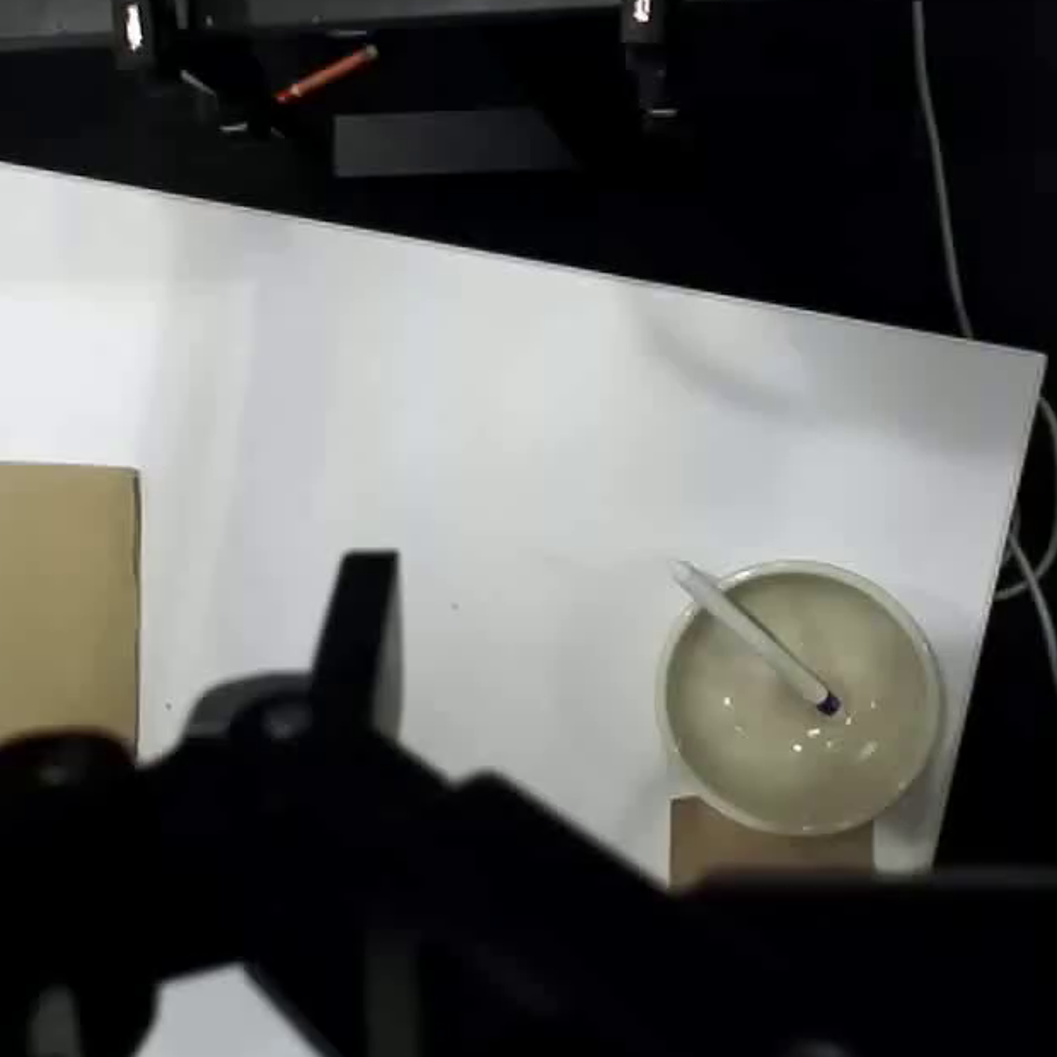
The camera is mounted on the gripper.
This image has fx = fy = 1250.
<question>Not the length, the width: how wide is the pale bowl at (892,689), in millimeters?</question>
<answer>Roughly 134 mm</answer>
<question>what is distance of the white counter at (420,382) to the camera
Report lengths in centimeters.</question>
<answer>Roughly 66.7 cm</answer>
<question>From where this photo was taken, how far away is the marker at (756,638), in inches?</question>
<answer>Roughly 24.4 in</answer>
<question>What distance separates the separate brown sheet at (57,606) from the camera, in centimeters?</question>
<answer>Roughly 70.0 cm</answer>
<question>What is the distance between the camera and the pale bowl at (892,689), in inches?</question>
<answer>Roughly 24.1 in</answer>
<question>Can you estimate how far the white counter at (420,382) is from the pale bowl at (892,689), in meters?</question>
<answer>Roughly 0.286 m</answer>
